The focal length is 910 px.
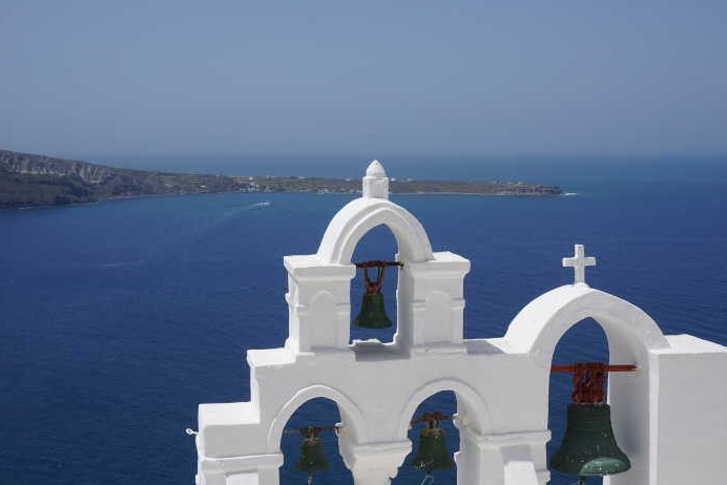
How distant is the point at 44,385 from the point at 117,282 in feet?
87.2

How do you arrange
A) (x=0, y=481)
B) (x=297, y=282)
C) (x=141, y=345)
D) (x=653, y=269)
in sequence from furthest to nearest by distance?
(x=653, y=269)
(x=141, y=345)
(x=0, y=481)
(x=297, y=282)

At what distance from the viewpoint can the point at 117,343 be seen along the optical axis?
172 ft

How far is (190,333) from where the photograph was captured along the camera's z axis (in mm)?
54265

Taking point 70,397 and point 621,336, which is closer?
point 621,336

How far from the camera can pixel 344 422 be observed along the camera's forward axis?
39.3 feet

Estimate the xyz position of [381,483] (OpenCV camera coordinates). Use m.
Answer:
(0.24, 3.19, 11.94)

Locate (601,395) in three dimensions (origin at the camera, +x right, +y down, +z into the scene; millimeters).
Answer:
(3214, 2065, 12141)

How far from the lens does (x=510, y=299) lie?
199ft

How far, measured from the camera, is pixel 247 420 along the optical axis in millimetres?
10933

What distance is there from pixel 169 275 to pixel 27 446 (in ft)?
121

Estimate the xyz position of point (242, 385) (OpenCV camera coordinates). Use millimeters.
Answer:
(-5774, 6829, 43183)

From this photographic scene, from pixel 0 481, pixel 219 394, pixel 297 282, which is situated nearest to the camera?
pixel 297 282

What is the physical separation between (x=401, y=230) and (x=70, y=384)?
125ft

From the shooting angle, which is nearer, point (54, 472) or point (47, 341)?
point (54, 472)

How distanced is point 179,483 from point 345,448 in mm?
23198

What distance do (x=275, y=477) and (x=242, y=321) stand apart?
4627cm

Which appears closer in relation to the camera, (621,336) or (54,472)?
(621,336)

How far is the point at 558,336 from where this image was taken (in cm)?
1158

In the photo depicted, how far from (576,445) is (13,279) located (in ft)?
231

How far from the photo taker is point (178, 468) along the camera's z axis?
34.5 meters

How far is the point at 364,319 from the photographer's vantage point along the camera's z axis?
1239cm

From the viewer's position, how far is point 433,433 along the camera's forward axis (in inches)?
493
